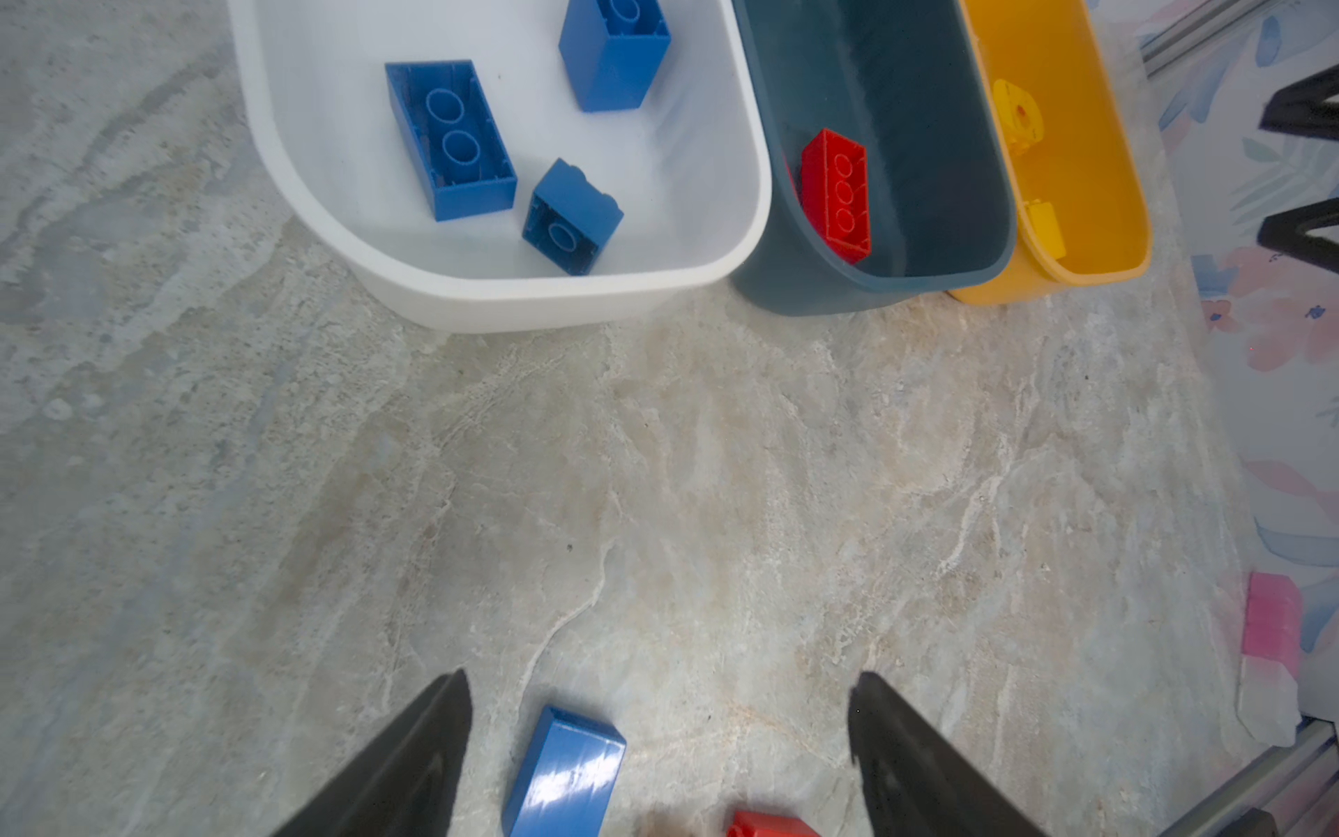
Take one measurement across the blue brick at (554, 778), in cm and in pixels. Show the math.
Physical span ≈ 3.5 cm
Opposite edges: (520, 767), (610, 797)
Span in pixels = √((610 - 520)² + (797 - 767)²) = 95 px
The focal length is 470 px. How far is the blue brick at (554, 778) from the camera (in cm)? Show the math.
Distance from the camera = focal length · physical span / span in pixels = 470 · 3.5 / 95 = 17.3 cm
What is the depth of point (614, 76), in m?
0.208
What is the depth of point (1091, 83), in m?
0.338
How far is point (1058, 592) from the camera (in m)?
0.327
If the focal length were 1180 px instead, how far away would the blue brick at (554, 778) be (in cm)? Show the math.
Distance from the camera = focal length · physical span / span in pixels = 1180 · 3.5 / 95 = 43.5 cm
